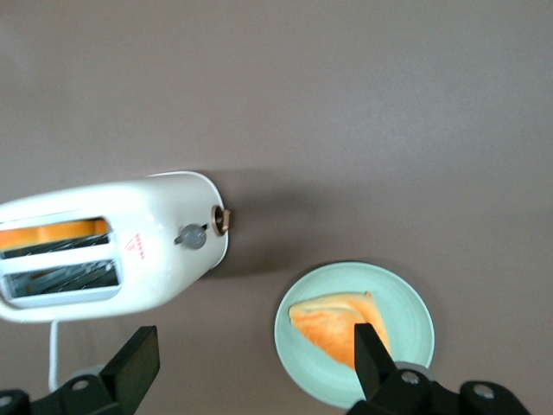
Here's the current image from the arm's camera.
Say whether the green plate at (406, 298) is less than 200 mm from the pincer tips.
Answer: Nope
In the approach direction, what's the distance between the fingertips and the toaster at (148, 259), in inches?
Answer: 5.7 in ahead.
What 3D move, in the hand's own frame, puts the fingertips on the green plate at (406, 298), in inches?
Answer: Go 6.6 in right, 3.7 in down and 10.1 in forward.
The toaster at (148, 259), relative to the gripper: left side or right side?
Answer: The toaster at (148, 259)? left.
